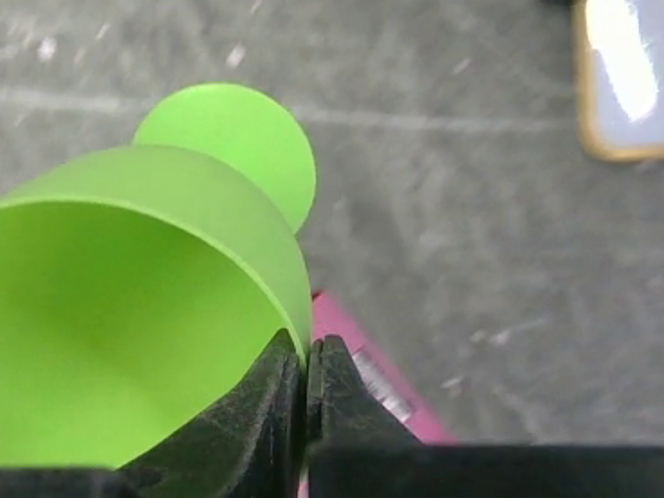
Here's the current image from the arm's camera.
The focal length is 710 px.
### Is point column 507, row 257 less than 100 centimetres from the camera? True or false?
true

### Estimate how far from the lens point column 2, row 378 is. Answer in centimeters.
about 15.9 centimetres

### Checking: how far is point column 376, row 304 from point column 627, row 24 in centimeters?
about 21.1 centimetres

